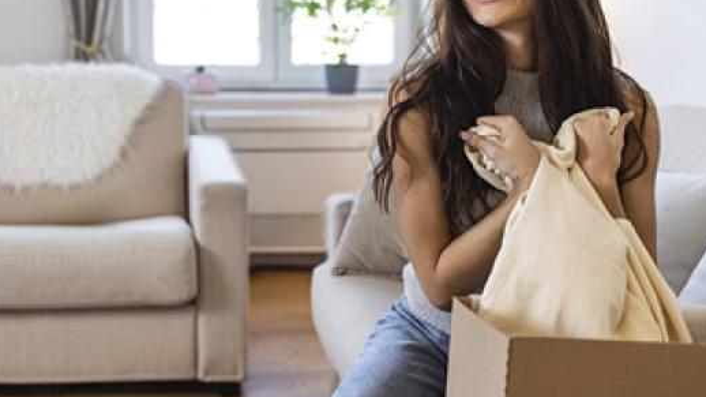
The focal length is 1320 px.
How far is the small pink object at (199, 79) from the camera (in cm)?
531.2
